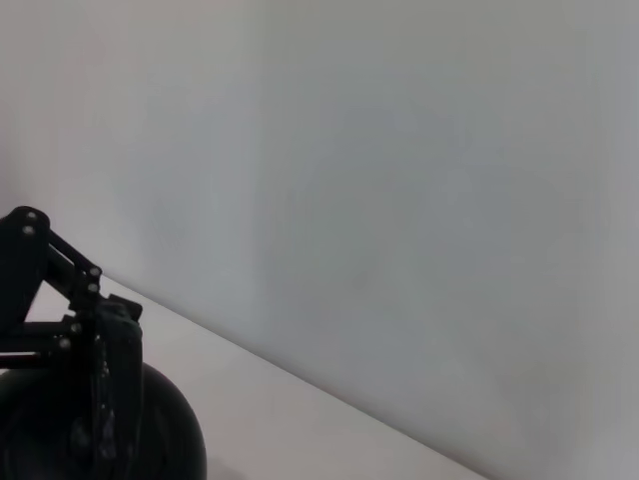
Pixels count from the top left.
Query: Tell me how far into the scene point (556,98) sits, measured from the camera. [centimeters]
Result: 31.0 centimeters
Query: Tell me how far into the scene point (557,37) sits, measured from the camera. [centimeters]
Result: 30.1 centimeters
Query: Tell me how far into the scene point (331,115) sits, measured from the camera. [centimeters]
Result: 40.5 centimeters
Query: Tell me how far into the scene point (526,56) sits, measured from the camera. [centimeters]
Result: 31.3 centimeters
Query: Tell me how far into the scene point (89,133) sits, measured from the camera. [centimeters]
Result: 60.8 centimeters
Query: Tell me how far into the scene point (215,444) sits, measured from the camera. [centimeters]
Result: 42.8 centimeters
